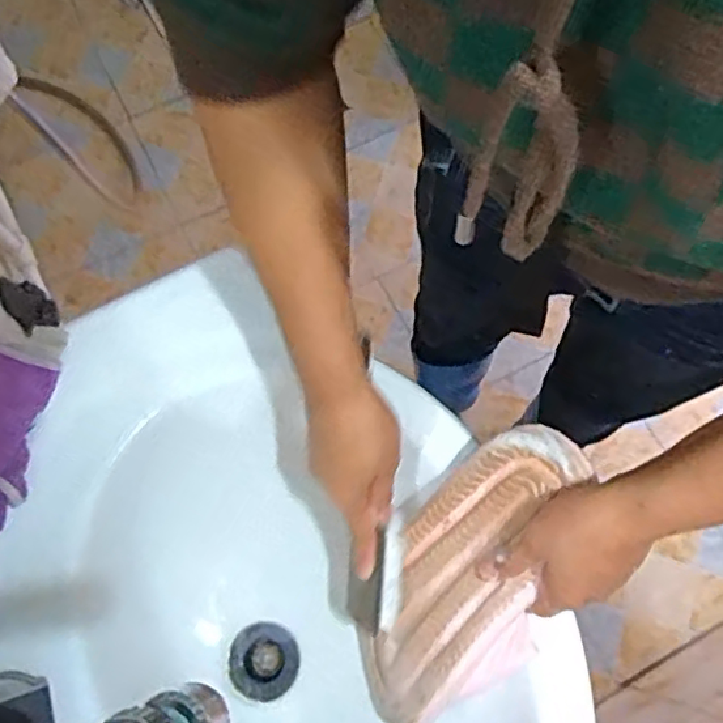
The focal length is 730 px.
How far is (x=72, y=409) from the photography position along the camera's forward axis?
22.25 inches

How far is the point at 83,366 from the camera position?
57.5 centimetres

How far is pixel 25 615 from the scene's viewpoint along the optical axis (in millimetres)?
514

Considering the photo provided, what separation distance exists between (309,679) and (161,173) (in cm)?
120.9

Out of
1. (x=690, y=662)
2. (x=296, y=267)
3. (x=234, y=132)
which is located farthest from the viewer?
(x=690, y=662)

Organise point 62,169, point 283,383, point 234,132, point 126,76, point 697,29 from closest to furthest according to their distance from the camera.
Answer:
point 697,29
point 234,132
point 283,383
point 62,169
point 126,76

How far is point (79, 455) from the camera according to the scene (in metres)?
0.556

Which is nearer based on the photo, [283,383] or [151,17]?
[283,383]

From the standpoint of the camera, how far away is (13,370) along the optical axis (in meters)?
0.561

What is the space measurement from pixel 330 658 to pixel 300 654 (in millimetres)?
26

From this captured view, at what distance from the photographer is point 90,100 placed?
5.394ft

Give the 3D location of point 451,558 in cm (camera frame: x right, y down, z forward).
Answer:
(6.5, 14.1, 52.9)

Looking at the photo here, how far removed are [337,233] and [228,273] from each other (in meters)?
0.197

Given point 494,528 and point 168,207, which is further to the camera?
point 168,207

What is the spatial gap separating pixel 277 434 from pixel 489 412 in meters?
0.822

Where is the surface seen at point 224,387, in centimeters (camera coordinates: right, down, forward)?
(-11.1, 2.0, 58.8)

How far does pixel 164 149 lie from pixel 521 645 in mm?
1374

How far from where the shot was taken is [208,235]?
60.62 inches

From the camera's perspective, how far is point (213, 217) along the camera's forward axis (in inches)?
61.10

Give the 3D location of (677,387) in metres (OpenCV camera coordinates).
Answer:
(0.336, 0.027, 0.774)

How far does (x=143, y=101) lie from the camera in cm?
168.5

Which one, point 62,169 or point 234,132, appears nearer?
point 234,132

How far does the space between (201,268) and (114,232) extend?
1.000 m
